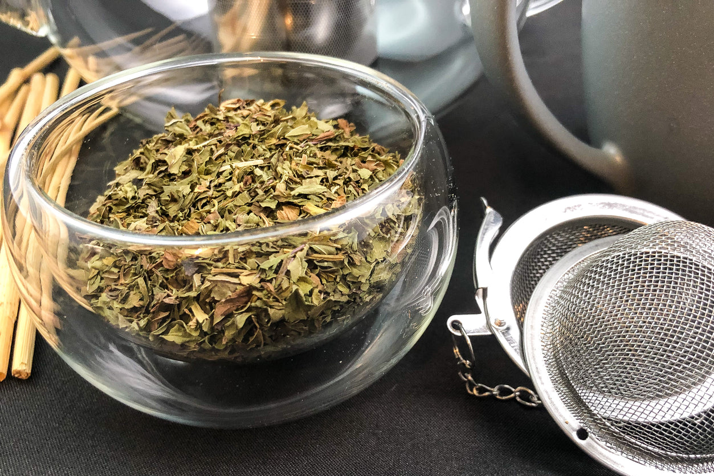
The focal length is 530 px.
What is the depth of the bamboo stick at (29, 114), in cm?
11.0
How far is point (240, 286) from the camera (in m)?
0.095
